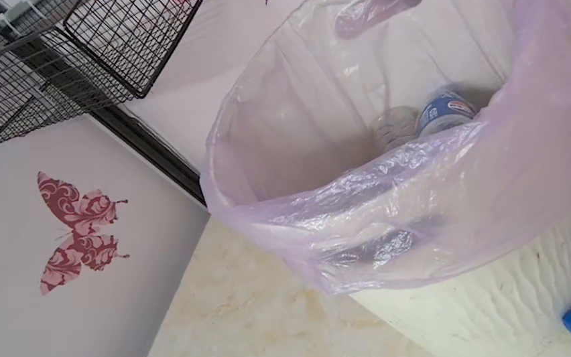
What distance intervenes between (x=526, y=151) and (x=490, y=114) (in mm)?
31

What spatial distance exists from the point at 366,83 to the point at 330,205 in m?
0.266

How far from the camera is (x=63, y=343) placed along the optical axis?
0.760 metres

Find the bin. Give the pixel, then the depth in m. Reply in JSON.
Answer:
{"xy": [461, 316], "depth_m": 0.324}

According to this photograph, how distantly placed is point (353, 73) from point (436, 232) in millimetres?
271

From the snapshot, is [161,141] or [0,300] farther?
[161,141]

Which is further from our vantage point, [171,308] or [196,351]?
[171,308]

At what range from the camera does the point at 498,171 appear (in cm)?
19.8

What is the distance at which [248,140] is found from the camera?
39.9cm

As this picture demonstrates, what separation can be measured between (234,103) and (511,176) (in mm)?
256

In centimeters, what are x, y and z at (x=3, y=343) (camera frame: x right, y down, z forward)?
(-39.2, 22.2, 70.6)

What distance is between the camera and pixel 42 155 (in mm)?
775

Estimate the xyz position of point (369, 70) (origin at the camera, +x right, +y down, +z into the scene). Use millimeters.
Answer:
(89, -103, 456)

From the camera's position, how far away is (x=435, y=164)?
7.80 inches

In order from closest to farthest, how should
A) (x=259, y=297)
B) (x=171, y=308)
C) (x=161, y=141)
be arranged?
(x=259, y=297), (x=171, y=308), (x=161, y=141)

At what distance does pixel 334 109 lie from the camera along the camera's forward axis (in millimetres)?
468

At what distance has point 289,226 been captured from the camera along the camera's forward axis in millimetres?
250

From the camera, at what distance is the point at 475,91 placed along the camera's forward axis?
431 millimetres
